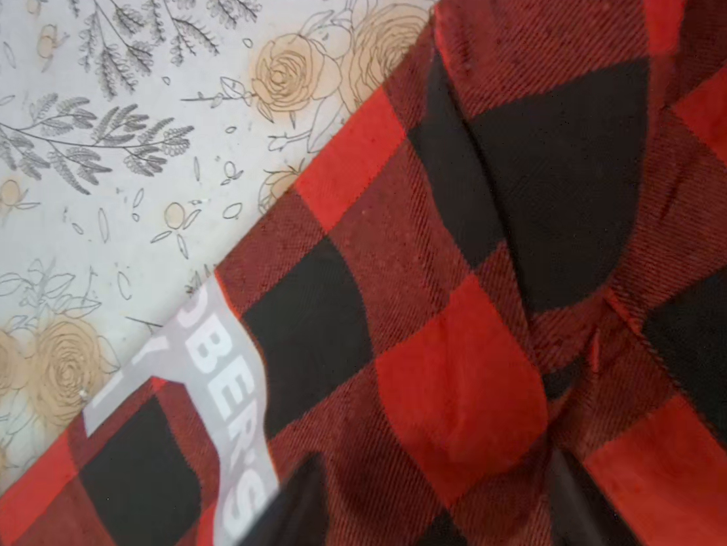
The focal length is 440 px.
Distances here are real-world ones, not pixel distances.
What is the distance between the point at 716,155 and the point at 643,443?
0.228 ft

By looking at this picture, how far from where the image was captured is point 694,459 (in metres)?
0.101

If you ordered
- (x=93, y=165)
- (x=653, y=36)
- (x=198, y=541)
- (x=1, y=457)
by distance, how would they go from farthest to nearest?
(x=1, y=457)
(x=93, y=165)
(x=198, y=541)
(x=653, y=36)

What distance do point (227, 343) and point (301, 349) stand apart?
0.115 feet

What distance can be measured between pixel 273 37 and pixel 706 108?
141 millimetres

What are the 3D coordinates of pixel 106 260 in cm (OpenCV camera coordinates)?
(-10.0, -0.6, 19.7)

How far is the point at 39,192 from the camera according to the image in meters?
0.214

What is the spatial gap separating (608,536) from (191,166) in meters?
0.169

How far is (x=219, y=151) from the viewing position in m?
0.172

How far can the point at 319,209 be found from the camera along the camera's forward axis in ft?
0.432

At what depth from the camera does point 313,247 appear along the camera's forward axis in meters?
0.133

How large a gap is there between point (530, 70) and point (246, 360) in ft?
0.392

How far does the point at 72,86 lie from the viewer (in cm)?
20.4

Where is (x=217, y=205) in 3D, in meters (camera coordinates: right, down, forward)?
(-0.052, -0.024, 0.173)

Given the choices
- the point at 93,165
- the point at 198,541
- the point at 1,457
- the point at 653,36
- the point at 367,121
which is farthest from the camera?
the point at 1,457

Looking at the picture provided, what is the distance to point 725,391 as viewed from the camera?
0.323 feet

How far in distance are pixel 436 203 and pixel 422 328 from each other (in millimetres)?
28

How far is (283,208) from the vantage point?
0.460ft

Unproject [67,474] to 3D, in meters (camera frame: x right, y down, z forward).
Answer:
(-0.108, 0.069, 0.196)

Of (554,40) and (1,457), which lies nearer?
(554,40)

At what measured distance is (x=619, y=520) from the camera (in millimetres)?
66

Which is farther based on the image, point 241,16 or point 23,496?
point 23,496

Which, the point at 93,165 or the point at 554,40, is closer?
the point at 554,40
